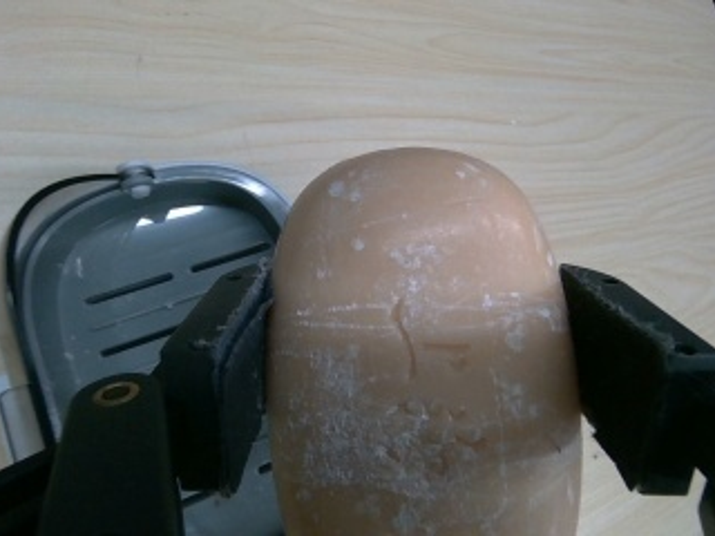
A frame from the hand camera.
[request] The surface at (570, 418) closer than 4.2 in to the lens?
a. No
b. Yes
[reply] b
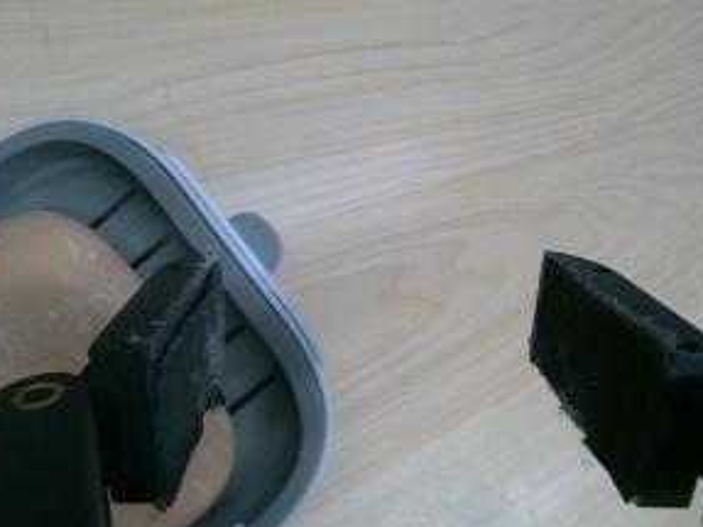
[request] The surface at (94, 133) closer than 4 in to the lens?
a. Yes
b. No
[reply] b
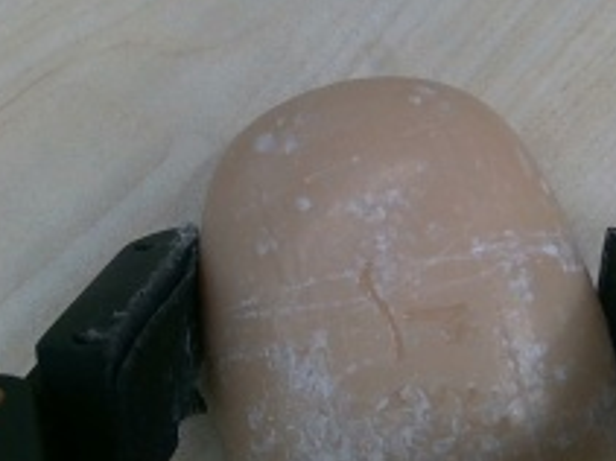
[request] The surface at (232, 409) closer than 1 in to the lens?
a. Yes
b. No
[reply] b
